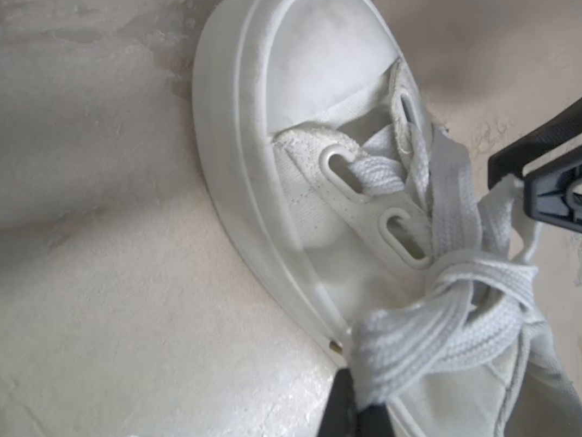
Tell me: the thick platform sole at pixel x=232, y=111 or point x=278, y=420, which is nearer the camera?
=> thick platform sole at pixel x=232, y=111
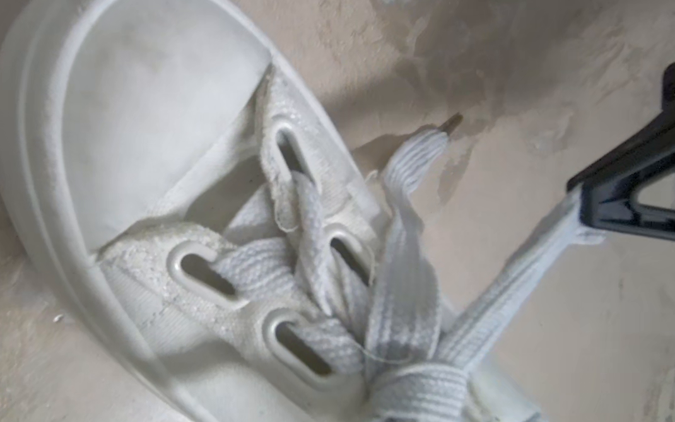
Tell me: point x=625, y=66 or point x=240, y=387, which is nearer the camera?
=> point x=240, y=387
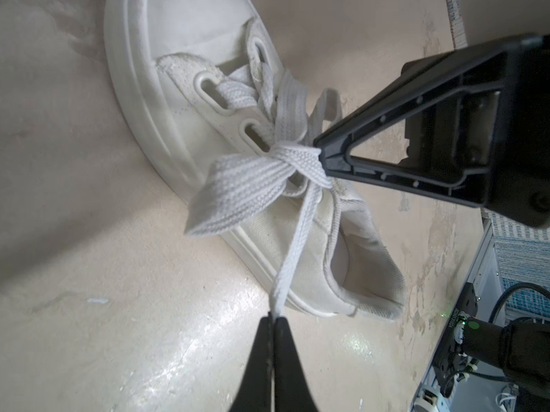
Tell me: the sneaker at pixel x=179, y=43 or point x=545, y=274, which is nearer the camera?
=> sneaker at pixel x=179, y=43
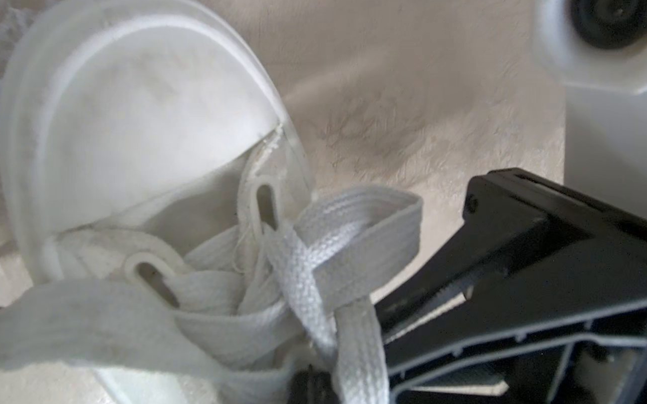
Tell me: point x=344, y=133 or point x=210, y=251, which is nearer the camera?
=> point x=210, y=251
